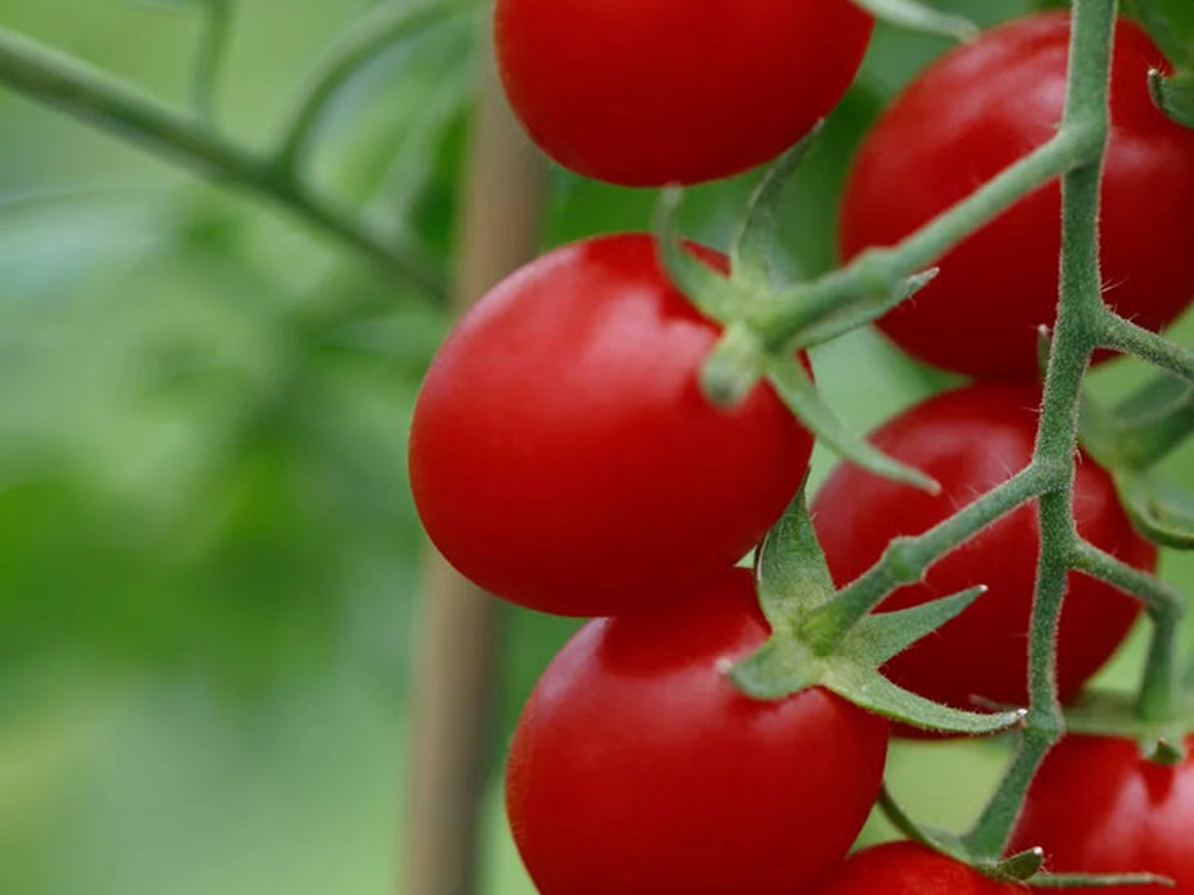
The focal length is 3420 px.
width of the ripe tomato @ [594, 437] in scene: 2.6 centimetres
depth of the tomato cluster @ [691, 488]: 24.2 centimetres
